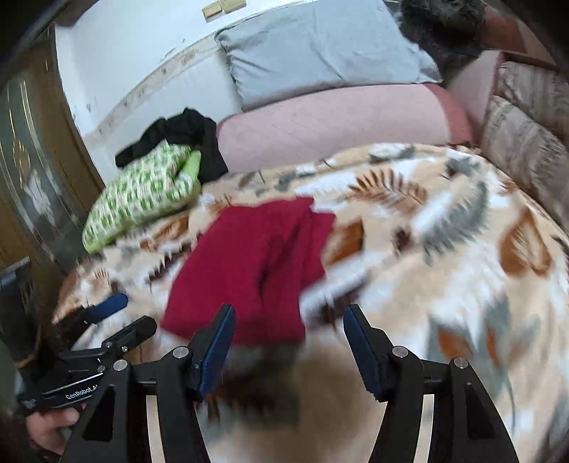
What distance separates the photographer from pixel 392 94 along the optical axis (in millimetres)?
417

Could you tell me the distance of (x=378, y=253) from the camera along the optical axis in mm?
248

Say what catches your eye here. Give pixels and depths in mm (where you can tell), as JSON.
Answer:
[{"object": "leafy blanket", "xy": [445, 249], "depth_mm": 234}, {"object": "black garment", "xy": [185, 132], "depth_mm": 567}, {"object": "white wall", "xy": [117, 53]}, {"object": "green-patterned cloth", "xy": [142, 199], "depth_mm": 502}, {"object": "folded red garment", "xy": [249, 264]}, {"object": "grey pillow", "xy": [320, 46]}]

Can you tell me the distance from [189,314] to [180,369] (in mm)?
191

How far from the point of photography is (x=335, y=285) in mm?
239

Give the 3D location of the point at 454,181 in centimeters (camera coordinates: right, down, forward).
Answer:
(28.9, -12.2, 28.3)

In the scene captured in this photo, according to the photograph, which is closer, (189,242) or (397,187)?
(397,187)

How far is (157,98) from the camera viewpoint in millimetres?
680

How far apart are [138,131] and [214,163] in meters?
0.683

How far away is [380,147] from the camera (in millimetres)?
440

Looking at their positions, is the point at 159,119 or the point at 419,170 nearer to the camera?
the point at 419,170

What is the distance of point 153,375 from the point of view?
6.3 cm

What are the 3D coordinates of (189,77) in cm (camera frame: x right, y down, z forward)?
(-39.6, -71.2, 61.6)

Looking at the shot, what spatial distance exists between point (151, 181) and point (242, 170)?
259 millimetres

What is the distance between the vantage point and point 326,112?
0.469 m

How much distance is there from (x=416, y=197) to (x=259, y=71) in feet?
1.895

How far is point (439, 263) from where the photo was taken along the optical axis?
223 millimetres

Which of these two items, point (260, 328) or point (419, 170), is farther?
point (419, 170)
